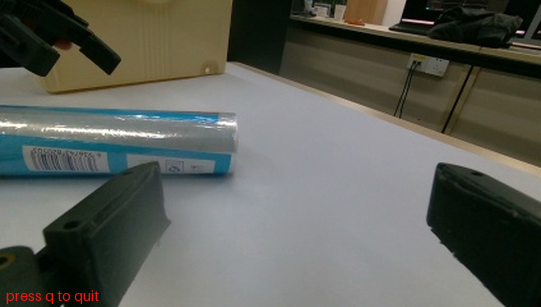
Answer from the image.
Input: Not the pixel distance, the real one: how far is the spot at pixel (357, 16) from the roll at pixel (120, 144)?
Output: approx. 204.1 cm
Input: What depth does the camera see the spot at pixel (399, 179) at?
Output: approx. 30.4 cm
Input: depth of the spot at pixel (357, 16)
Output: approx. 189.7 cm
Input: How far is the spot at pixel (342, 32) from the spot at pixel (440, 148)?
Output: approx. 145.1 cm
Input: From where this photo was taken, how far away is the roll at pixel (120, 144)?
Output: approx. 23.0 cm
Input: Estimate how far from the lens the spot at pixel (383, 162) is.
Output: approx. 33.6 cm
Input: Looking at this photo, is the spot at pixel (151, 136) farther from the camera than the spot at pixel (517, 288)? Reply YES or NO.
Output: YES
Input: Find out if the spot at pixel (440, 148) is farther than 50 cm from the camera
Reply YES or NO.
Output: NO
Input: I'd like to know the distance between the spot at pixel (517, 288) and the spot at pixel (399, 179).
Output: approx. 25.8 cm
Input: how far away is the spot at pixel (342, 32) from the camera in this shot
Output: approx. 164.1 cm
